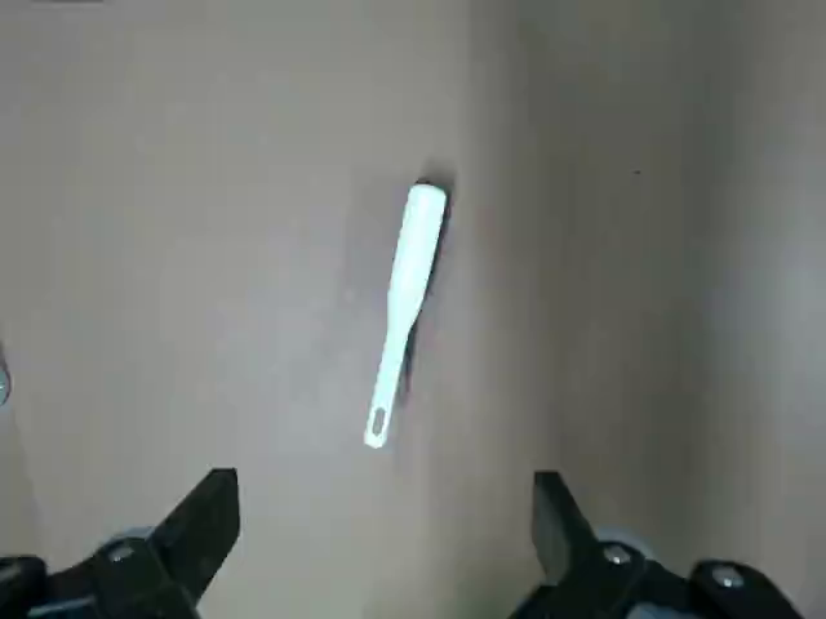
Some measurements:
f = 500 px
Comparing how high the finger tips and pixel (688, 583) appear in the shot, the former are higher.
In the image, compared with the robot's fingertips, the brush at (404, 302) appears higher.
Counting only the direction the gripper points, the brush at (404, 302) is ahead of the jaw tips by 15.1 in.
